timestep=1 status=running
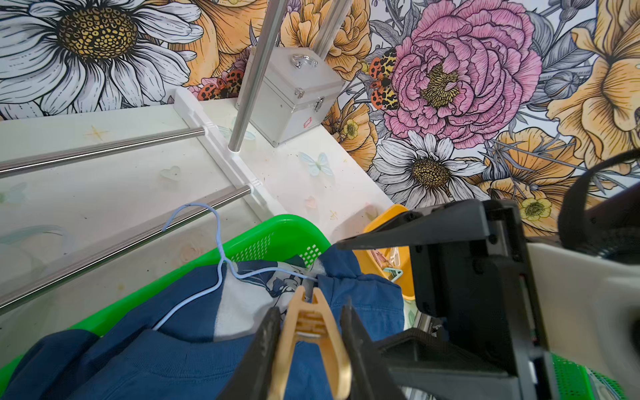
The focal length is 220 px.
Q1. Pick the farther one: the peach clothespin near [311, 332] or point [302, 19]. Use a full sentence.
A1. Ranking the peach clothespin near [311, 332] and point [302, 19] by depth, the farther comes out as point [302, 19].

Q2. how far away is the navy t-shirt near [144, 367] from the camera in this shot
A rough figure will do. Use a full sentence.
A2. Along the camera's viewing axis, the navy t-shirt near [144, 367] is 178 millimeters out.

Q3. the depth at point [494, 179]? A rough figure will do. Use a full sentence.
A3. From where the picture was taken, point [494, 179] is about 598 millimeters away.

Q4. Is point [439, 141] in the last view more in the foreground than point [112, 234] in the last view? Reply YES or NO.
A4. NO

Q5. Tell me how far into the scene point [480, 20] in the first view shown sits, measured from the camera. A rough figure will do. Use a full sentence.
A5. Seen from the camera, point [480, 20] in the first view shown lies at a depth of 516 millimeters.

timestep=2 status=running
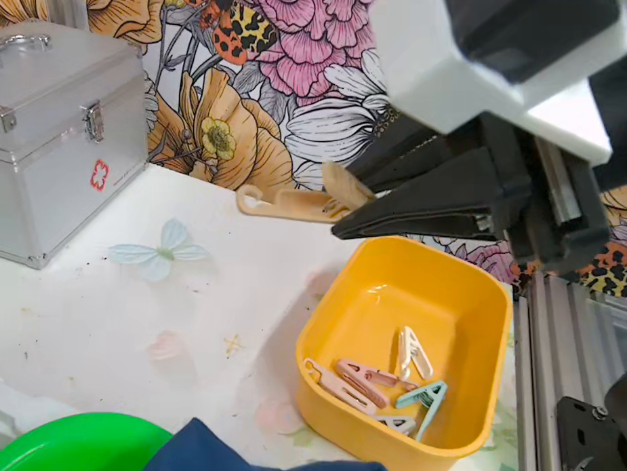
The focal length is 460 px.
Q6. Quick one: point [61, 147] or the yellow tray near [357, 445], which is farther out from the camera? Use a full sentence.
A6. In this photo, of the yellow tray near [357, 445] and point [61, 147], the more distant one is point [61, 147].

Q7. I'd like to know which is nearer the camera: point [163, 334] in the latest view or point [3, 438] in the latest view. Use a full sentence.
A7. In the comparison between point [163, 334] in the latest view and point [3, 438] in the latest view, the closer to the camera is point [3, 438] in the latest view.

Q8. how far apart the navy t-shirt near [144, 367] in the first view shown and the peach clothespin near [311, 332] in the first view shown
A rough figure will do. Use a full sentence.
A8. A straight line from the navy t-shirt near [144, 367] in the first view shown to the peach clothespin near [311, 332] in the first view shown would be 178 millimeters long.

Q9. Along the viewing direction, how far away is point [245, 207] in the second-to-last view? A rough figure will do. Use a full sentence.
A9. The depth of point [245, 207] in the second-to-last view is 459 millimeters.

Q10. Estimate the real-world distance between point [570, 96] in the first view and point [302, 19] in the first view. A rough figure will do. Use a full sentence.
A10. The distance from point [570, 96] in the first view to point [302, 19] in the first view is 652 millimeters.

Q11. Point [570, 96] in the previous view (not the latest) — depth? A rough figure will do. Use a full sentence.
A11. The distance between the lens and point [570, 96] in the previous view (not the latest) is 474 millimeters.

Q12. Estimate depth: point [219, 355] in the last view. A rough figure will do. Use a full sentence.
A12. Point [219, 355] in the last view is at a depth of 439 millimeters.

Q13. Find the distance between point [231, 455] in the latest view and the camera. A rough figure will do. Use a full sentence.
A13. In camera coordinates, point [231, 455] in the latest view has a depth of 216 millimeters.

